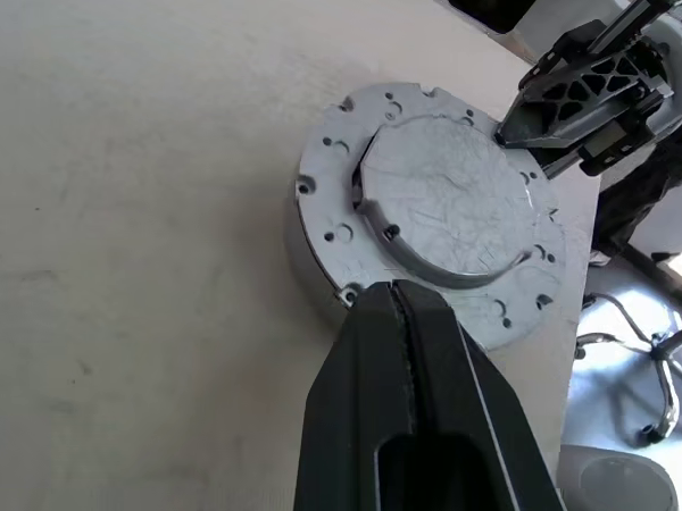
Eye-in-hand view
Input: How far is the point at (x=196, y=64) away from the lid @ (x=443, y=208), in centimeters?
Output: 15.5
Input: Does the lid @ (x=443, y=208) sit beyond the 6 centimetres mark from the camera? True or false?
Output: true
Input: Give an estimate of the distance between the point at (x=188, y=257) and the point at (x=367, y=63). (in centimeters)
Output: 20.6
Input: Measure how far the point at (x=344, y=235) and the point at (x=91, y=327) are from each other. (in centimeters)
Output: 7.9
Input: Report the depth value at the point at (x=543, y=261). (in centimeters)
Output: 15.3
Input: hey which is further back, the point at (x=196, y=64) or the point at (x=188, y=257)
Output: point at (x=196, y=64)
Input: Which one is deeper in the image, the point at (x=527, y=217) or the point at (x=367, y=63)?
Output: point at (x=367, y=63)
Input: At what distance from the camera does the point at (x=91, y=327) appear, in centimeters?
Output: 13.2
